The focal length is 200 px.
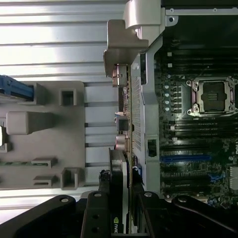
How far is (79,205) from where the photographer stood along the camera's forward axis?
10.1cm

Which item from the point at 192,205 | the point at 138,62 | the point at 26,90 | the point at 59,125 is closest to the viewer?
the point at 192,205

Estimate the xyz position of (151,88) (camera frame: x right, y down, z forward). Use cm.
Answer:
(3.9, -3.6, 23.6)

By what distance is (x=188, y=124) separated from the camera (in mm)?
377

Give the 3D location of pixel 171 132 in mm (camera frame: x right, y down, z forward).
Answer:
(96, 25, 364)

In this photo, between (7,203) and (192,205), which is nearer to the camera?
(192,205)

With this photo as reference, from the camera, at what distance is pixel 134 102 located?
0.29 m

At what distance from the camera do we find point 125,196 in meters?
0.13

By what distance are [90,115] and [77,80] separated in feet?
0.24

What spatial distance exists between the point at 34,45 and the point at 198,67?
31.9cm

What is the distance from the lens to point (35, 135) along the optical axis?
1.214 feet

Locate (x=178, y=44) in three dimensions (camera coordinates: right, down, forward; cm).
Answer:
(10.6, -13.3, 35.3)

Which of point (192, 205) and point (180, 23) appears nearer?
point (192, 205)

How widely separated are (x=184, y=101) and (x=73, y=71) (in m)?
0.22

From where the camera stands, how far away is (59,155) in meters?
0.38

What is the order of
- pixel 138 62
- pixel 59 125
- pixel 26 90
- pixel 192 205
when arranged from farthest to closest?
1. pixel 59 125
2. pixel 26 90
3. pixel 138 62
4. pixel 192 205

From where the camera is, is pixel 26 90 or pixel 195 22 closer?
pixel 195 22

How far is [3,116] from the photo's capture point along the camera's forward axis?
363 mm

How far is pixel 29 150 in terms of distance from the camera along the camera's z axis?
37.0cm

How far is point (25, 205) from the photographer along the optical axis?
14.80 inches

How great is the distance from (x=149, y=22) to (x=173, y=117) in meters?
0.20

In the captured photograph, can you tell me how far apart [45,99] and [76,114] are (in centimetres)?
6.4

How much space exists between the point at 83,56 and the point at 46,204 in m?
0.33
